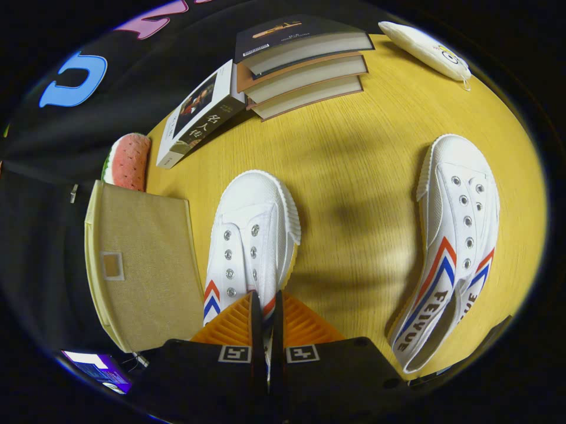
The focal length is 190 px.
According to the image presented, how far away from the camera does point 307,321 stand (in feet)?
0.303

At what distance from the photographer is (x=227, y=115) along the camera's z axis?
0.258m

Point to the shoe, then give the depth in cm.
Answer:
(249, 235), 14.5 cm

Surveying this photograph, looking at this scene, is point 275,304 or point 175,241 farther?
point 175,241

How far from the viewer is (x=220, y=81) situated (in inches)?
9.68

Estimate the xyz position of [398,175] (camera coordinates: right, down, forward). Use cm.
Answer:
(12.2, -4.5, 17.4)

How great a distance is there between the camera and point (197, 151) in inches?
13.97

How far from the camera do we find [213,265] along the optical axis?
157mm

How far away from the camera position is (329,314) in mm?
183

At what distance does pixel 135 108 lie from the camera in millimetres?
441

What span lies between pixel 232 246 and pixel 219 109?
0.235 metres

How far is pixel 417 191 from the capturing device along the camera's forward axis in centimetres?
14.6

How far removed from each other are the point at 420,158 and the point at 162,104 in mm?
762

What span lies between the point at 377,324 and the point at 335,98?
1.089 ft

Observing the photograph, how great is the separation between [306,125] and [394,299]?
0.868ft

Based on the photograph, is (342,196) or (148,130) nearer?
(342,196)

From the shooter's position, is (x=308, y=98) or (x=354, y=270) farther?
(x=308, y=98)

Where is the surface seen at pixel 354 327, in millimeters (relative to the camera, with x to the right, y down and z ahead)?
(81, 143, 164)
